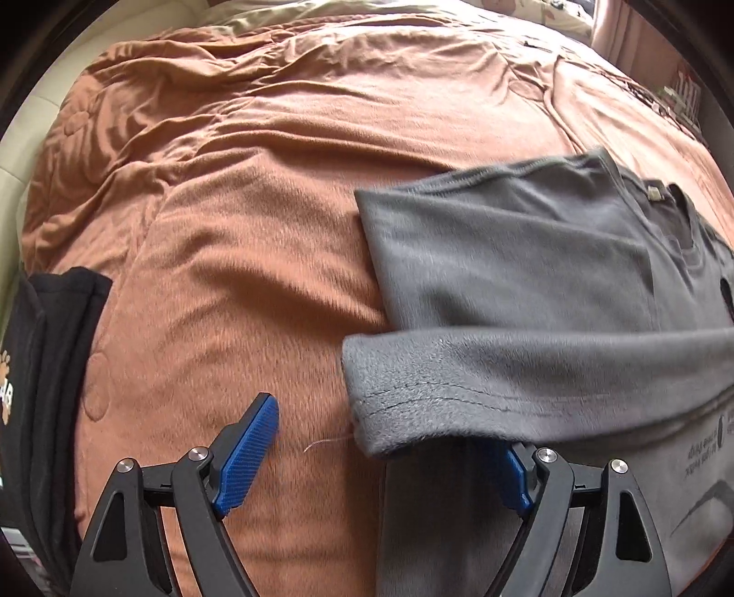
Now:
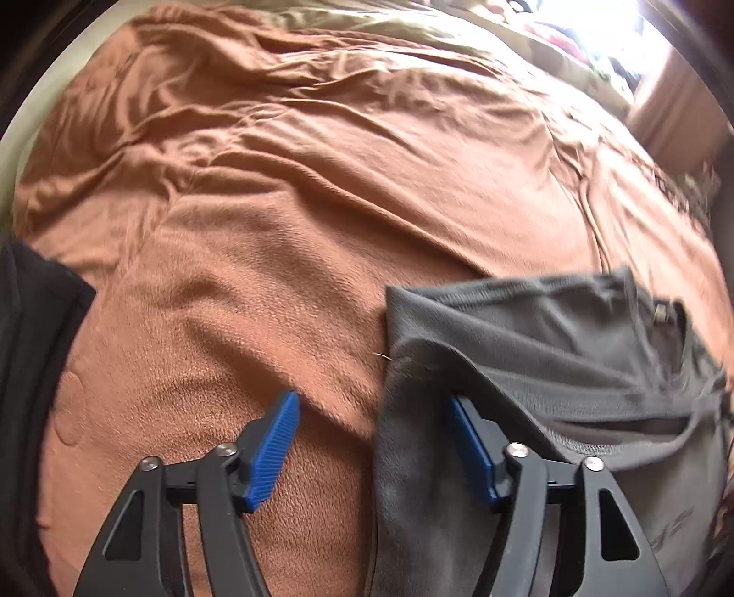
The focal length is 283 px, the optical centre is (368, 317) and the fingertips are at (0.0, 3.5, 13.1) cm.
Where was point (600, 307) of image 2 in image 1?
[579, 182]
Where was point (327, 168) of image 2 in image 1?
[294, 127]
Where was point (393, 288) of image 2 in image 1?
[361, 191]
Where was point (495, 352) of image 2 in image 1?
[471, 222]
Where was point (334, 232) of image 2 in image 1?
[306, 170]
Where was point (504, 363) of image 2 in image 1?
[482, 230]
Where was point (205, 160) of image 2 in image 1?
[189, 155]
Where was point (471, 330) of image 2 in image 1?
[442, 208]
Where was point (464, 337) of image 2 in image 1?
[435, 214]
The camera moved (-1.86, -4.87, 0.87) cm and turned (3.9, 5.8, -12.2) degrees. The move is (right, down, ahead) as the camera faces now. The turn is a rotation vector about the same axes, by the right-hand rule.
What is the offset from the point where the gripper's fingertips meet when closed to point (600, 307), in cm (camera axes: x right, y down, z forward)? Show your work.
Match in image 1: (579, 182)
Lens distortion: too large to triangulate
Estimated depth ≈ 16.1 cm
Right of the camera ≈ 17.6 cm
Down from the camera ≈ -0.8 cm
From the fingertips = (right, down, depth) - fingertips = (17.6, -0.8, 16.1) - (0.0, 3.5, 13.1) = (17.6, -4.3, 3.0) cm
Is that point where the fingertips would close? no
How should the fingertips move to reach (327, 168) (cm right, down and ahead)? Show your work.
Match in image 1: (294, 127)
Lens distortion: too large to triangulate
Estimated depth ≈ 19.8 cm
Right of the camera ≈ -3.2 cm
Down from the camera ≈ -11.7 cm
From the fingertips = (right, down, depth) - fingertips = (-3.2, -11.7, 19.8) - (0.0, 3.5, 13.1) = (-3.2, -15.2, 6.7) cm
Is that point where the fingertips would close? no
